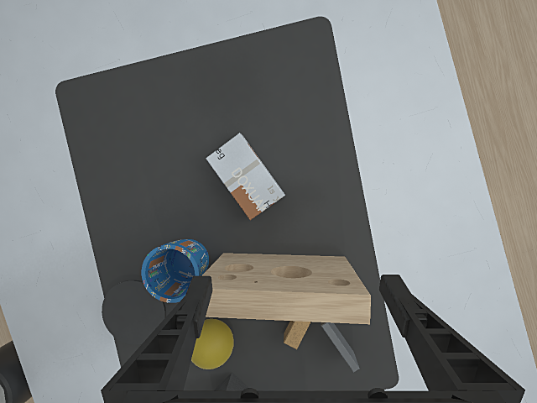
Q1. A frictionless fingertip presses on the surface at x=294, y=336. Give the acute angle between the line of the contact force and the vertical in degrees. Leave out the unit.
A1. 0

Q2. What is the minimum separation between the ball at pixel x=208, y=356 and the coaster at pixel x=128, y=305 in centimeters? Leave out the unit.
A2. 4.5

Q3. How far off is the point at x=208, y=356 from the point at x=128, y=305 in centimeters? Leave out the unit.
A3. 13.7

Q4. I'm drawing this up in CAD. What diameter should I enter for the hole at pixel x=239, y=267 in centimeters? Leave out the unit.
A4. 3.2

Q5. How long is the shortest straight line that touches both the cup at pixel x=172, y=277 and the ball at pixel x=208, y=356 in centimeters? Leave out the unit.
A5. 4.4

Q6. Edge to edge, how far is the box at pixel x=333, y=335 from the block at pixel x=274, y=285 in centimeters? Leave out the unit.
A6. 4.3

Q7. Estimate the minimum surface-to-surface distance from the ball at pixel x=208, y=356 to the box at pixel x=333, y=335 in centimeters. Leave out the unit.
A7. 10.9

